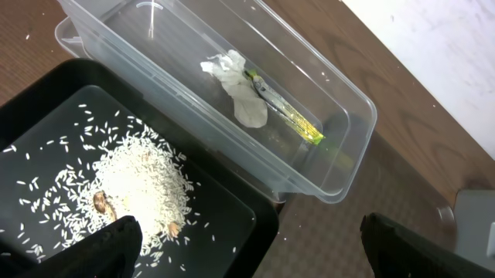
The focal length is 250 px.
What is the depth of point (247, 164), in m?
0.28
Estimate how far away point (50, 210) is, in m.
0.23
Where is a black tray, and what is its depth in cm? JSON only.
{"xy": [40, 115], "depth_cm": 24.5}
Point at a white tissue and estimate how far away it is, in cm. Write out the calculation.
Position in the image: (226, 69)
Endpoints: (217, 54), (265, 124)
Apparent size = √((265 - 217)² + (124 - 54)²) = 85 px
True size ≈ 10.5 cm
Distance = focal length × true size / apparent size = 250 × 10.5 / 85 = 30.9 cm
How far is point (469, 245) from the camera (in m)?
0.41
